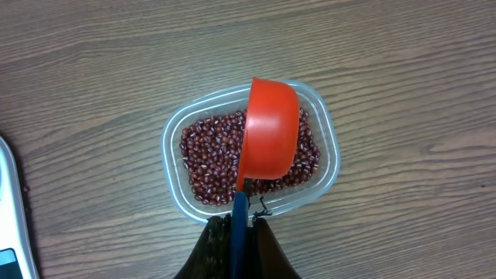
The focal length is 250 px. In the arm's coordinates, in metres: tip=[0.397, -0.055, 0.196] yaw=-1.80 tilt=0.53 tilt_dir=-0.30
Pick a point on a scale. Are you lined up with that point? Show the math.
Scale: pixel (18, 267)
Going straight down, the gripper lands at: (239, 185)
Error right in the picture ≈ -0.234 m
Error up in the picture ≈ -0.085 m
Picture right, in the arm's axes = (cos(yaw), sin(yaw)) = (cos(-1.80), sin(-1.80)) = (-0.227, -0.974)
Picture up, in the arm's axes = (-sin(yaw), cos(yaw)) = (0.974, -0.227)
Move = error right × picture right + error up × picture up = -0.234 × (-0.227, -0.974) + (-0.085) × (0.974, -0.227) = (-0.030, 0.247) m
New position = tip + move = (0.397, -0.055) + (-0.030, 0.247) = (0.367, 0.192) m
Distance to move = √((-0.030)² + 0.247²) = 0.249 m
Lined up (within 0.02 m)? 0.249 ≥ 0.02, so no
